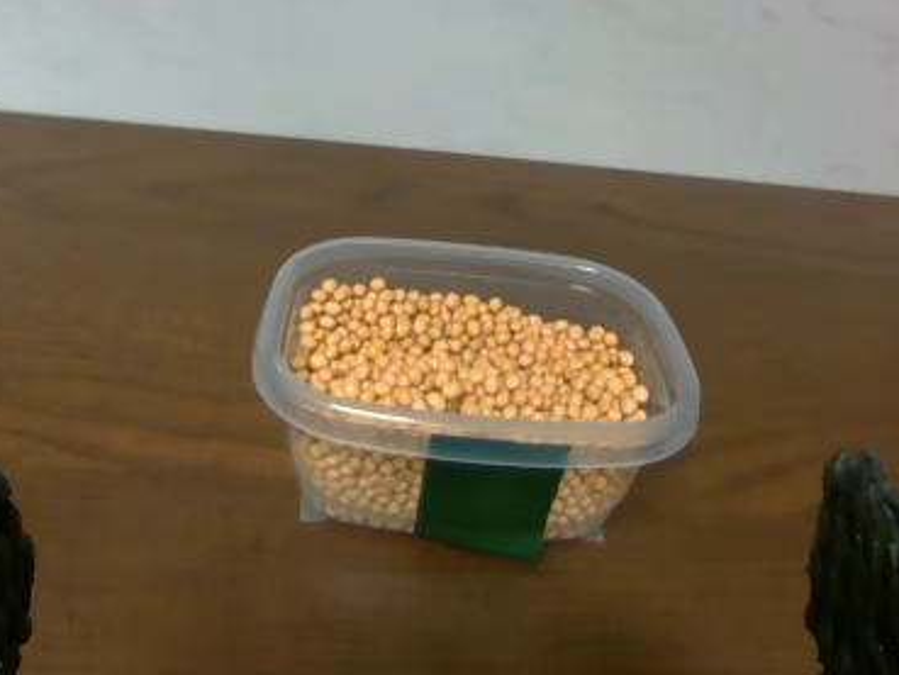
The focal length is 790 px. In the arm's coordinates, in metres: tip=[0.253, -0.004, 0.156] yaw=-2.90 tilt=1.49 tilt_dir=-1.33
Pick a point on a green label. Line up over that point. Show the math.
Green label: at (488, 505)
Where the gripper would land: below the image
Offset right in the image ≈ 0.039 m
Offset up in the image ≈ 0.138 m
Image right, in the arm's axes = (cos(yaw), sin(yaw)) = (cos(-2.90), sin(-2.90)) = (-0.971, -0.239)
Image up, in the arm's axes = (-sin(yaw), cos(yaw)) = (0.239, -0.971)
Move = offset right · image right + offset up · image up = 0.039 · (-0.971, -0.239) + 0.138 · (0.239, -0.971) = (-0.005, -0.143) m
New position = tip + move = (0.253, -0.004) + (-0.005, -0.143) = (0.248, -0.147) m
Distance to move = √((-0.005)² + (-0.143)²) = 0.143 m
Already lined up (within 0.02 m)? 0.143 ≥ 0.02, so no
